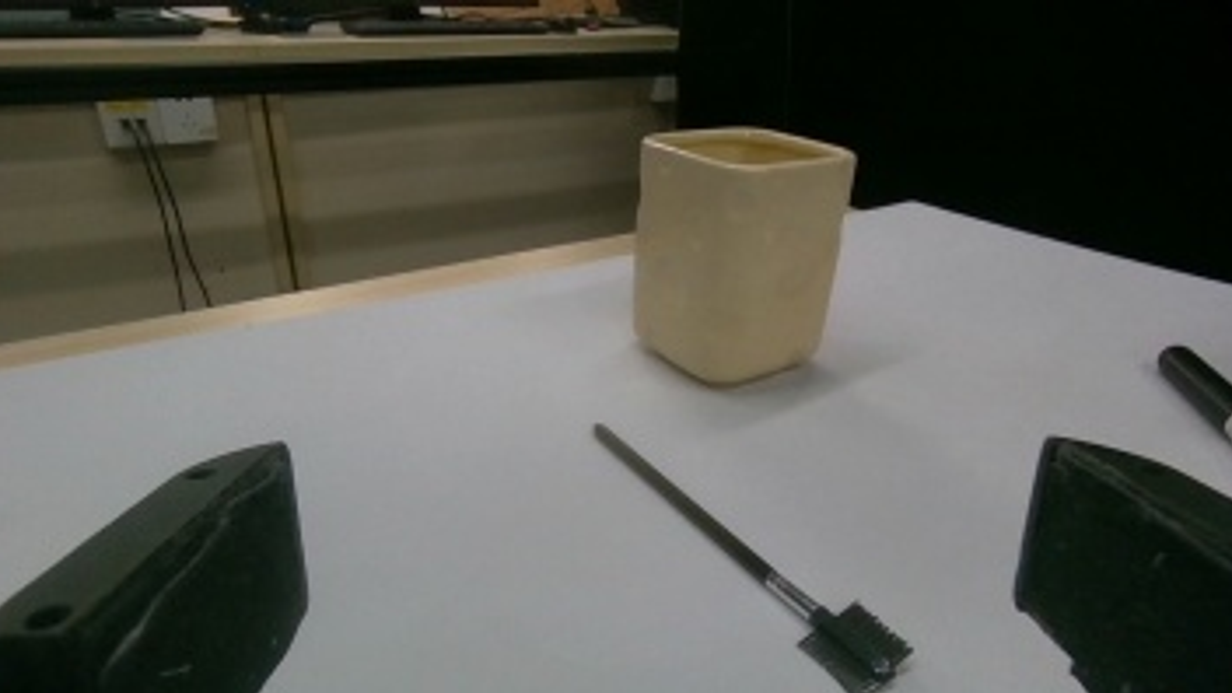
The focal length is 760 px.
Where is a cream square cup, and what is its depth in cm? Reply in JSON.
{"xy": [740, 253], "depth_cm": 33.8}
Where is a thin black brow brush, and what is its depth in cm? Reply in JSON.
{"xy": [754, 561], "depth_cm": 26.3}
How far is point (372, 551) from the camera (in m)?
0.266
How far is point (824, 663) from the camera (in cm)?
22.7
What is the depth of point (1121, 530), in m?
0.068
